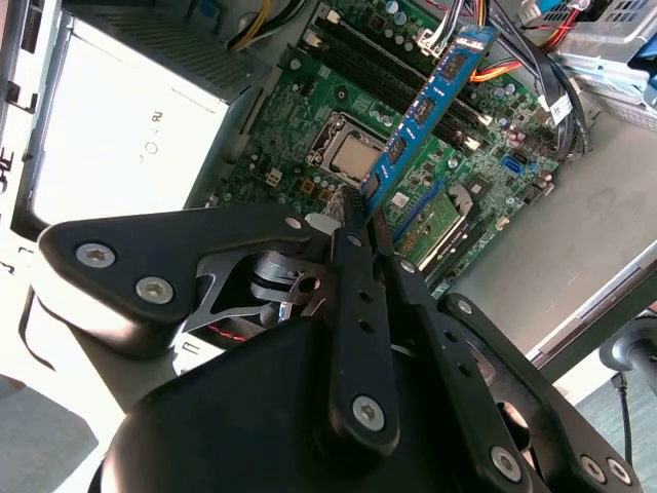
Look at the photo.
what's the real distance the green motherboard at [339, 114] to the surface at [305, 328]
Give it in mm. 274 mm
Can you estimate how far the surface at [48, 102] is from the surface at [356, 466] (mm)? 221 mm
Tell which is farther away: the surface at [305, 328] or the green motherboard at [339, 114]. The green motherboard at [339, 114]
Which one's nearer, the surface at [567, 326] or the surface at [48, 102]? The surface at [48, 102]
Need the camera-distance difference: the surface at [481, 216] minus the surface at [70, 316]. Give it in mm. 305 mm
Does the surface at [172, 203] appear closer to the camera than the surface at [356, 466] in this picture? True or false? False
